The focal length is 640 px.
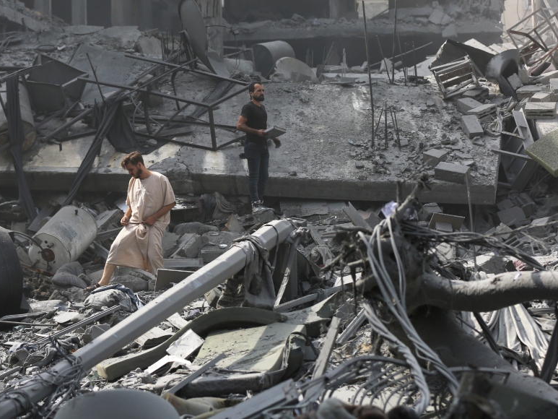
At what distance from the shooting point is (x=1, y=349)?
508 centimetres

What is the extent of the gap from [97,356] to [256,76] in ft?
30.7

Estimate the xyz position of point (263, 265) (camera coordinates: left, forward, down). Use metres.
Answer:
(0.12, 5.13, 0.45)

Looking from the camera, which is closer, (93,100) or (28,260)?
(28,260)

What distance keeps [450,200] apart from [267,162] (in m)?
2.62

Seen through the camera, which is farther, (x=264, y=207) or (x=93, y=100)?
(x=93, y=100)

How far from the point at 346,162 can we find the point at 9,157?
550cm

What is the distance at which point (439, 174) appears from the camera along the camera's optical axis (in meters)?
9.03

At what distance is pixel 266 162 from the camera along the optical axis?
28.6 feet

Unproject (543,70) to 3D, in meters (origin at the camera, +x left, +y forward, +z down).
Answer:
(-4.87, 12.03, -2.56)

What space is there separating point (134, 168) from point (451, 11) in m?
16.1

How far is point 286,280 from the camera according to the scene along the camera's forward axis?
540 cm

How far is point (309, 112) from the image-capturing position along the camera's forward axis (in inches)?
434

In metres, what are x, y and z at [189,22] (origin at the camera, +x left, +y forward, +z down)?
(1.51, 10.83, -3.16)

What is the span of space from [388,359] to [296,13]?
20.8 metres

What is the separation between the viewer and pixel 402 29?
1963 cm

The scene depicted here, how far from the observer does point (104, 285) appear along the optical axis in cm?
654

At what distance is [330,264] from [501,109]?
8442 millimetres

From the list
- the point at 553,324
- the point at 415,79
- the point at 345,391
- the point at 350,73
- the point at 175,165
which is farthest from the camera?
the point at 350,73

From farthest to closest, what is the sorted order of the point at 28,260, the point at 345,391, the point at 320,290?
the point at 28,260, the point at 320,290, the point at 345,391

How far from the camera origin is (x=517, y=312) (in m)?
4.17

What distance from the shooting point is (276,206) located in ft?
31.7

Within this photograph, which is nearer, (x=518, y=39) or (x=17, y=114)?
(x=17, y=114)
